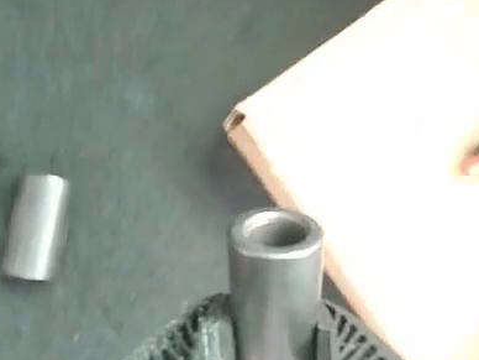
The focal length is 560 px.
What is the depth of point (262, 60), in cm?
21.0
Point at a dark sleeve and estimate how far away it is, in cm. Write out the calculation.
Location: (275, 291)
Endpoints: (231, 301), (320, 301)
Span in the image = 320 - 231 = 89 px
Real span ≈ 1.9 cm
Distance = focal length * real span / span in the image = 560 * 1.9 / 89 = 12.0 cm
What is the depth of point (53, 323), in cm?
20.2
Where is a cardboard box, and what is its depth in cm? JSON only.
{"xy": [385, 186], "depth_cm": 22.2}
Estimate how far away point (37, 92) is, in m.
0.19
